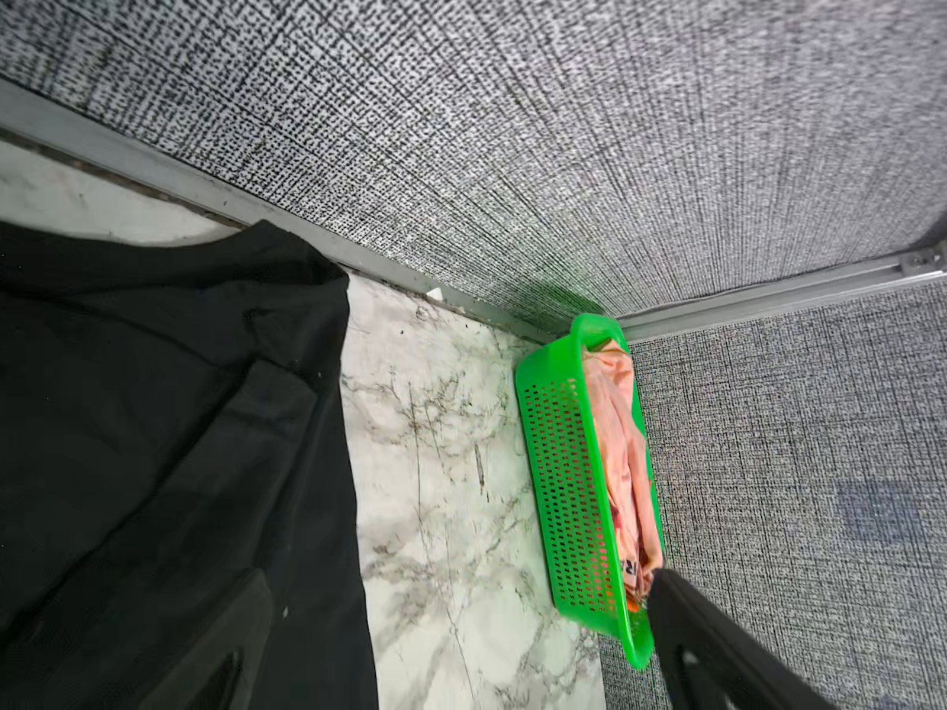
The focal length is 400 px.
### Suppose a fan blew on the black cloth seen at column 112, row 449 from the side that faces the centre of the picture. Which way would it get pushed, right or left?
left

### Would a gripper entering from the right border of the photo reach the black cloth seen at column 112, row 449 sooner than one entering from the left border?
no

